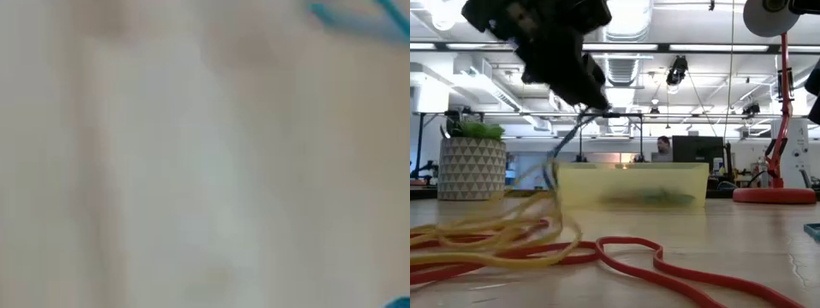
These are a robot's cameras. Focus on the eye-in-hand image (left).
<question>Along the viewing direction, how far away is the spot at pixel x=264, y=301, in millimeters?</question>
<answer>About 212 mm from the camera.</answer>
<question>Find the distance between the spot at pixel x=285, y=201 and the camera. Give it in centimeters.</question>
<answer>Depth: 23.1 cm.</answer>
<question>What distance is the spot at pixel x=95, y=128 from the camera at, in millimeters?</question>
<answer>Roughly 255 mm.</answer>
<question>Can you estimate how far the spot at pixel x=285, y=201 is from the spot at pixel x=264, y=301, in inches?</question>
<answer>Straight line: 1.6 in.</answer>
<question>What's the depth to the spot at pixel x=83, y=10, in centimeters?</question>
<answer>I'd say 28.5 cm.</answer>
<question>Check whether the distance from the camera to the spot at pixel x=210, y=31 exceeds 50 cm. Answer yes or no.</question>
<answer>no</answer>
